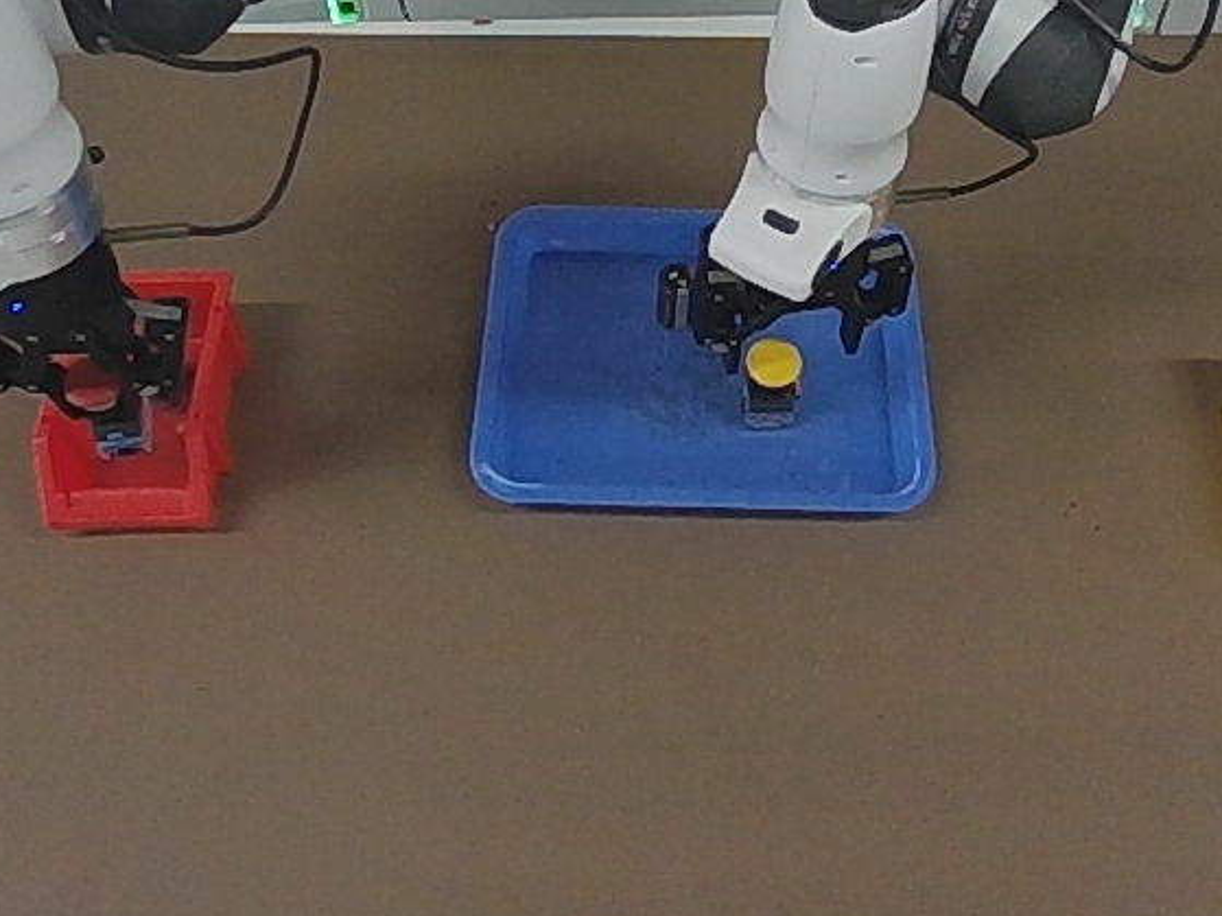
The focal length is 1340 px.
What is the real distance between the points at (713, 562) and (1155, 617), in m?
0.306
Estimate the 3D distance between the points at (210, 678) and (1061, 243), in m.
0.729
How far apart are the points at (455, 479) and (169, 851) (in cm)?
29.7
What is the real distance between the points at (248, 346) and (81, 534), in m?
0.179
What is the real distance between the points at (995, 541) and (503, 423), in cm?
36.5
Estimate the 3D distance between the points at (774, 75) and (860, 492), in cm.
36.4
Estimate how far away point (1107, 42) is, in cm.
72.0
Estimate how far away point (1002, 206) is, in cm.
113.6
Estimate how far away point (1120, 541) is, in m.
0.958
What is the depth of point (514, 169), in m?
1.147
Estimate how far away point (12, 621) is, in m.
0.908
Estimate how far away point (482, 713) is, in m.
0.879
